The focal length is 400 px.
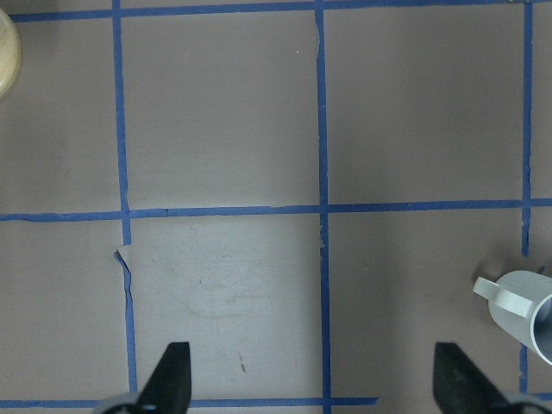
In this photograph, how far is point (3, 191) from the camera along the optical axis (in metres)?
0.487

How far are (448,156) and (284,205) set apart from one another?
0.204 meters

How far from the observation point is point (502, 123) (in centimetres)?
47.0

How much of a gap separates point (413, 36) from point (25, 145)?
48.1 centimetres

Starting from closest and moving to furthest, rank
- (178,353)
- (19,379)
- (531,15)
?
(178,353)
(531,15)
(19,379)

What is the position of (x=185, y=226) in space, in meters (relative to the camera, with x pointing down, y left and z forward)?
(0.022, 0.113, 0.485)

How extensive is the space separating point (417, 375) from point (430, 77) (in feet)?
1.181

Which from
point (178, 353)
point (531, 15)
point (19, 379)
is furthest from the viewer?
point (19, 379)

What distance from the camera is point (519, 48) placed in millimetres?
465

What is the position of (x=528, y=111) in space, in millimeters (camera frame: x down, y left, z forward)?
(-114, -294, 469)

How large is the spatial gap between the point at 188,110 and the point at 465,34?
337 millimetres

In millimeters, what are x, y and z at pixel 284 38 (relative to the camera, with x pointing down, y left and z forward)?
(-200, -7, 470)

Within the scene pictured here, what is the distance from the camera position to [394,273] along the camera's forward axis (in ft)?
1.586

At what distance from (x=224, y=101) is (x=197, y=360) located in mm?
318

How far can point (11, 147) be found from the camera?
0.483 m

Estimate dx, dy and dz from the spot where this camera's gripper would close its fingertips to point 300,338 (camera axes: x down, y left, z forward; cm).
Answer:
(10.2, -1.5, 33.0)

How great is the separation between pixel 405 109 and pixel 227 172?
224 mm

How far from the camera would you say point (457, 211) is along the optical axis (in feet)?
1.567

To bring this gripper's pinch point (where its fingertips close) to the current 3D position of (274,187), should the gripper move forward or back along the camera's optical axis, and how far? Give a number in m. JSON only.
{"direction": "forward", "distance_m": 0.320}

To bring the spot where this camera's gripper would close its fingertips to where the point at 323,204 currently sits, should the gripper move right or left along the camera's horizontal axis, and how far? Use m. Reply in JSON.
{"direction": "right", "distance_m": 0.041}

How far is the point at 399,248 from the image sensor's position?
0.481m

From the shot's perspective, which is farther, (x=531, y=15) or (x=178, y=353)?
(x=531, y=15)

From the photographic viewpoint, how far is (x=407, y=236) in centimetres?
48.0

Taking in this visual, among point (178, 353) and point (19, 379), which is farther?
point (19, 379)

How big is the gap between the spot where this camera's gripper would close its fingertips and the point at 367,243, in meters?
0.336

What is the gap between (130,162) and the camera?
1.581 feet
